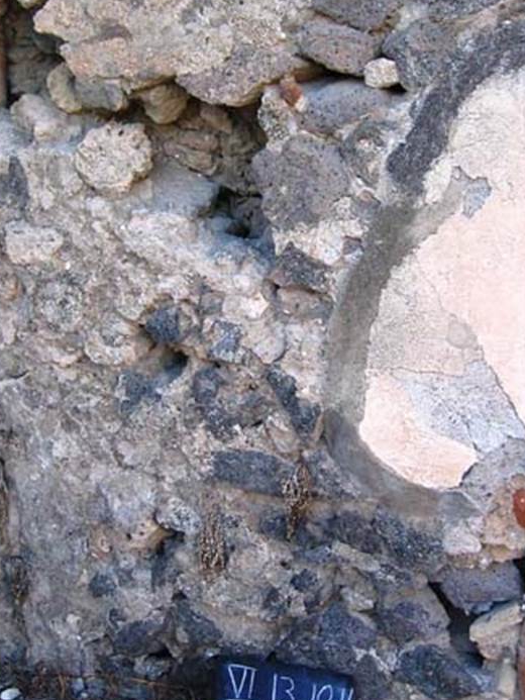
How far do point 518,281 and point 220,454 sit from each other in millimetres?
828

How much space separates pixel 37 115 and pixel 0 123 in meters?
0.14

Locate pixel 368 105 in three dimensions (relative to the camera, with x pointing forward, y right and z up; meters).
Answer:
(2.35, 0.21, 0.49)

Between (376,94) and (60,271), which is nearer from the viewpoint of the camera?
(376,94)

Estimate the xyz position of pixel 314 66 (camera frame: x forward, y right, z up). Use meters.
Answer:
(2.42, 0.11, 0.59)

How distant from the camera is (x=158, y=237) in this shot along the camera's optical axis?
2.64 metres

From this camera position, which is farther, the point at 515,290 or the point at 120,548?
the point at 120,548

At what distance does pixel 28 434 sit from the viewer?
2.97 meters

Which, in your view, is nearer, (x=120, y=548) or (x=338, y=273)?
(x=338, y=273)

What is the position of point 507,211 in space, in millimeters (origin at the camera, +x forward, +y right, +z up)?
(2274, 475, 269)

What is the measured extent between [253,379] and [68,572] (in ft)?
2.59

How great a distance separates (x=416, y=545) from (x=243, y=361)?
55cm

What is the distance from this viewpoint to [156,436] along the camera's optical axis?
9.19 feet

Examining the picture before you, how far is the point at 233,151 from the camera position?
269 cm

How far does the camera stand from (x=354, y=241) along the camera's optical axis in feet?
8.03

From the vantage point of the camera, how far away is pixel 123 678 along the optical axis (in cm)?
305

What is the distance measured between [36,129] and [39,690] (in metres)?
1.45

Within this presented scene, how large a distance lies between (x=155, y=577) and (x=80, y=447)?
0.37m

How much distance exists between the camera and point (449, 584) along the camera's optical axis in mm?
2602

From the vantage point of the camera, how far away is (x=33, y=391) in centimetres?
293

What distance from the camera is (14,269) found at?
2.86 m
